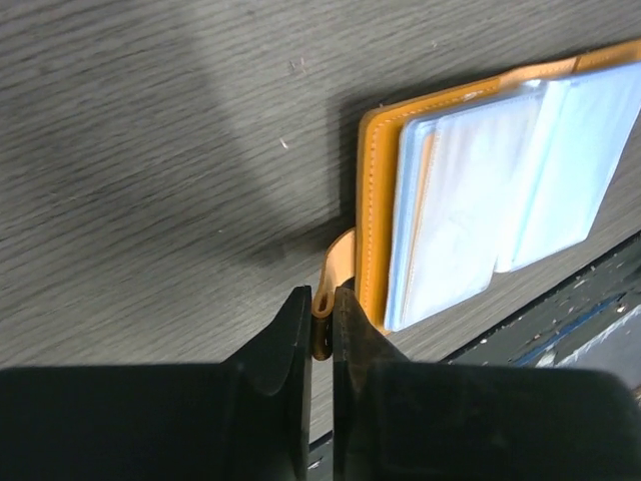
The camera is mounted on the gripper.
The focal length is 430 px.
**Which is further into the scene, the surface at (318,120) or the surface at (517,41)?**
The surface at (517,41).

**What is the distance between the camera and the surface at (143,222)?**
120 mm.

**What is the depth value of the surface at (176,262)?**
132 mm.

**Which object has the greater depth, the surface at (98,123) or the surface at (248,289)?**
The surface at (248,289).

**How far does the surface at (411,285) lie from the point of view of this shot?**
171 mm.

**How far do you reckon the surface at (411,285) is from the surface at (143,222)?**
102 mm.

